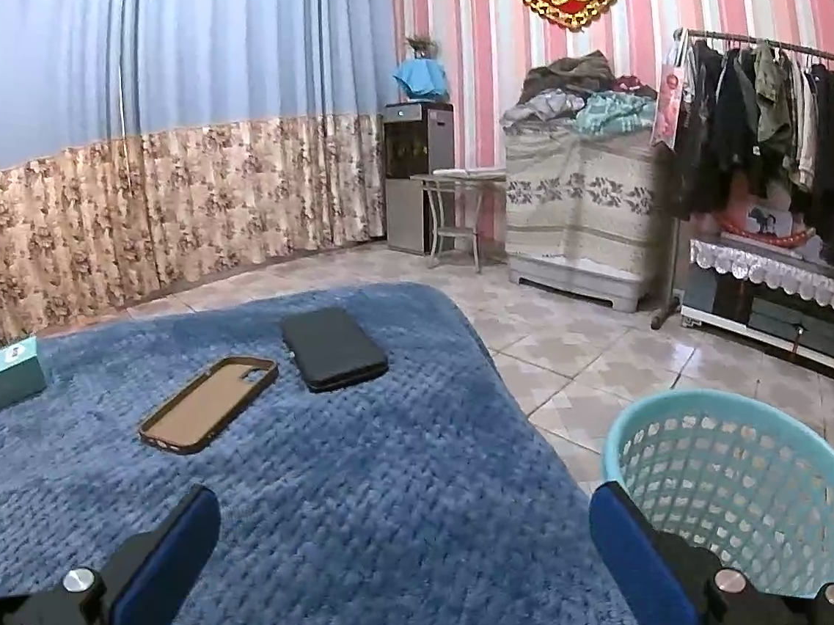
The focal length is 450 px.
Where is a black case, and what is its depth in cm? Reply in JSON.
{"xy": [332, 349], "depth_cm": 45.3}
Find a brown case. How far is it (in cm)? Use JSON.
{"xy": [210, 403], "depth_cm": 38.9}
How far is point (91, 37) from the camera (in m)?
1.49
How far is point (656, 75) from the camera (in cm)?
170.7
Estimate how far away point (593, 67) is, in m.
1.71
